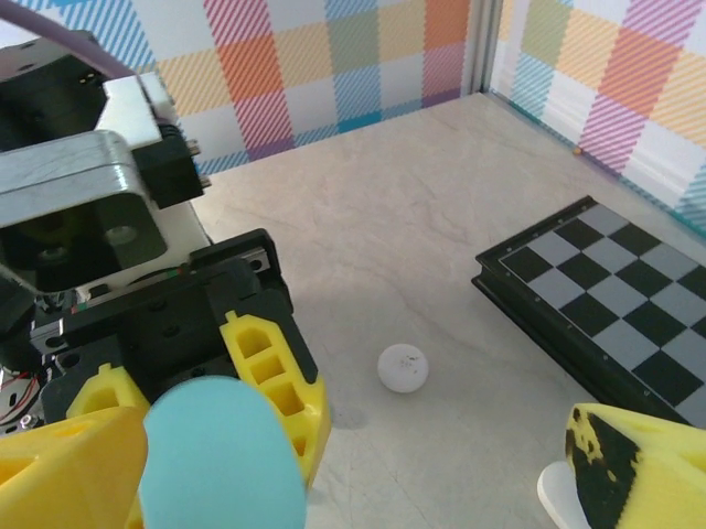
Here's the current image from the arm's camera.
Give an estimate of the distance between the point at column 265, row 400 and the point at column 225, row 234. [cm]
49.3 centimetres.

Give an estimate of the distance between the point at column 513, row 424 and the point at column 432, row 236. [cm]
25.1 centimetres.

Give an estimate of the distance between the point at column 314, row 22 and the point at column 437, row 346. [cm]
52.6 centimetres.

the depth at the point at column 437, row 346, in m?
0.451 metres.

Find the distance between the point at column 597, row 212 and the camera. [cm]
50.4 centimetres.

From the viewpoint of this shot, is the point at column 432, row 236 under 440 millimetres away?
Nope.

